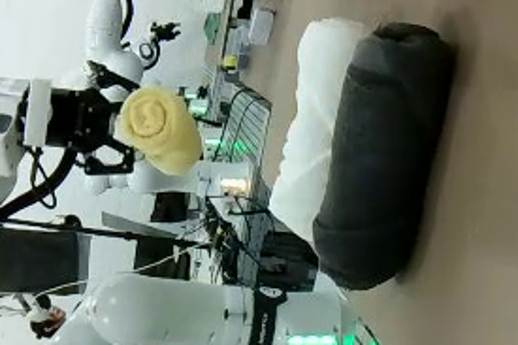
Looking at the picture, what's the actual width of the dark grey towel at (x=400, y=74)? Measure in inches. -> 3.1 in
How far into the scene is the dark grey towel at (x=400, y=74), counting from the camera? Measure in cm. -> 48.6 cm
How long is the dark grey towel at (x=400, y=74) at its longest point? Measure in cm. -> 21.2 cm
